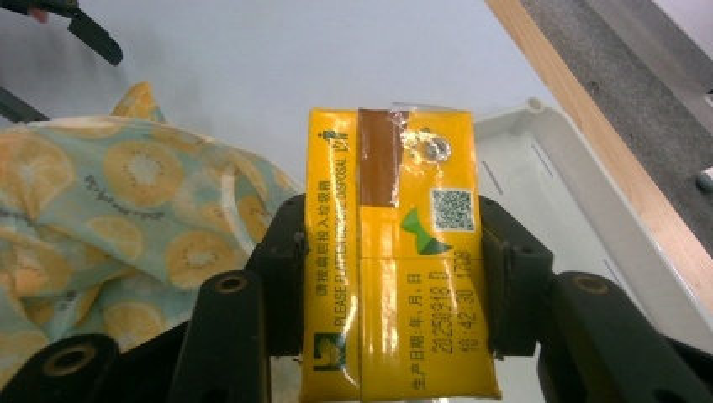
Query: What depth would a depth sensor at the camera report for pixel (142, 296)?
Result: 25.5 cm
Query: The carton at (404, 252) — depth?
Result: 8.3 cm
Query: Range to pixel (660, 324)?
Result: 28.5 cm
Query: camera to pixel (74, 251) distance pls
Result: 20.7 cm
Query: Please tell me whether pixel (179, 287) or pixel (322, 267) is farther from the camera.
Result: pixel (179, 287)
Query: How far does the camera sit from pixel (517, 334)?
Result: 7.7 cm
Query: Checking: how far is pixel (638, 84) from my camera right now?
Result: 130.2 cm
